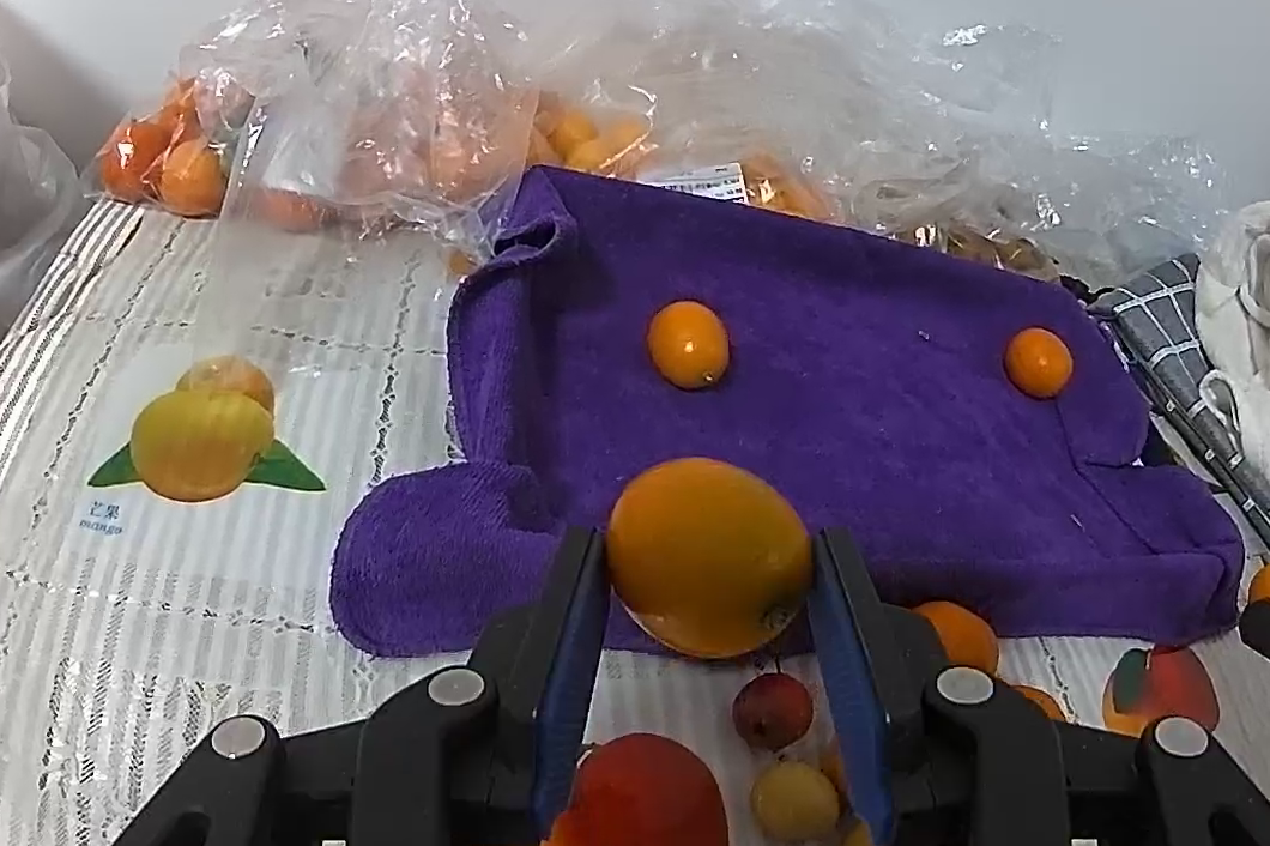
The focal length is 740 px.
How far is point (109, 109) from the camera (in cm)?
35.5
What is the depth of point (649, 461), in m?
0.267
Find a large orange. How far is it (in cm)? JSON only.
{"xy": [708, 557], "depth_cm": 10.5}
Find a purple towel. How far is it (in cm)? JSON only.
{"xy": [869, 396], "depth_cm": 33.6}
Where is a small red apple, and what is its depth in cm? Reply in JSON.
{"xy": [775, 704], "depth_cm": 19.4}
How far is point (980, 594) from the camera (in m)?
0.234
